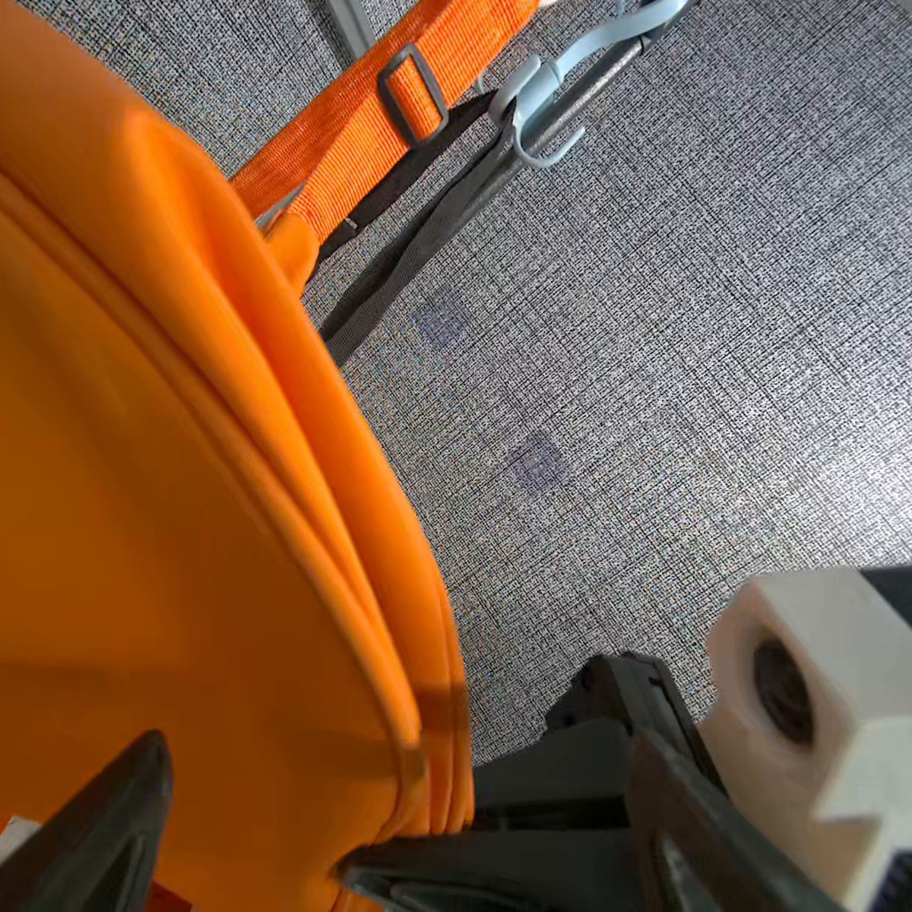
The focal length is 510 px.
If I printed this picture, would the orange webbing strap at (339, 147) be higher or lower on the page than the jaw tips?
Higher.
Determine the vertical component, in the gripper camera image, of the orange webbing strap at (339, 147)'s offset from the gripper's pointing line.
Up 10.5 cm.
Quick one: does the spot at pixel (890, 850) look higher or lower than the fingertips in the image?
Lower.
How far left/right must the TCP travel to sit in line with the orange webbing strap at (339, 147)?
Left 2.3 cm.
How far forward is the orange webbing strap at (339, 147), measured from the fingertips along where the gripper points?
~21.3 cm.
